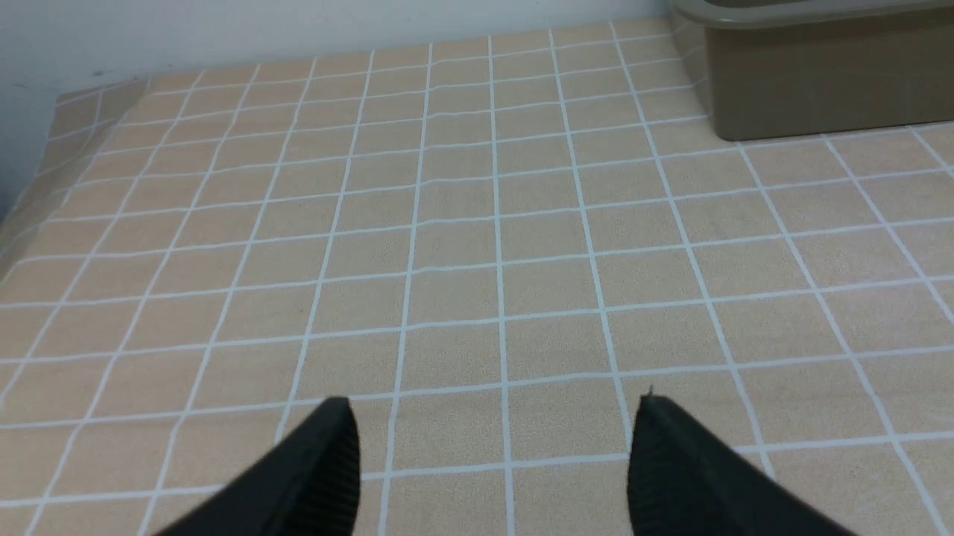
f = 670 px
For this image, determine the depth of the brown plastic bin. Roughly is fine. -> 35 cm
